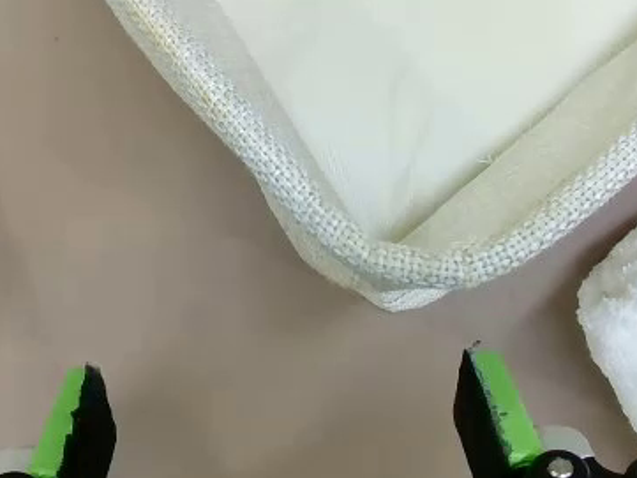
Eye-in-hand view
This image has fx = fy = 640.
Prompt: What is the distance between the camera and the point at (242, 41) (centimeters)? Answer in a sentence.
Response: In camera coordinates, the point at (242, 41) has a depth of 24.5 centimetres.

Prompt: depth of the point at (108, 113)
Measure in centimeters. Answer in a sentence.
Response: Seen from the camera, the point at (108, 113) lies at a depth of 25.4 centimetres.

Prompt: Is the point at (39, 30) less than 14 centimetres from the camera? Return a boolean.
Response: false

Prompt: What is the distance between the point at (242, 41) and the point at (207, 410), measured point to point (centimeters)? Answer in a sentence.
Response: Measured point to point, the point at (242, 41) and the point at (207, 410) are 14.8 centimetres apart.

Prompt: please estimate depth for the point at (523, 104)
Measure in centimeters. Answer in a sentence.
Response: From the lens, the point at (523, 104) is about 23.9 centimetres away.

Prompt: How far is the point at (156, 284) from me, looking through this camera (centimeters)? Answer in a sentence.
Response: Looking through the camera, the point at (156, 284) is about 25.0 centimetres away.

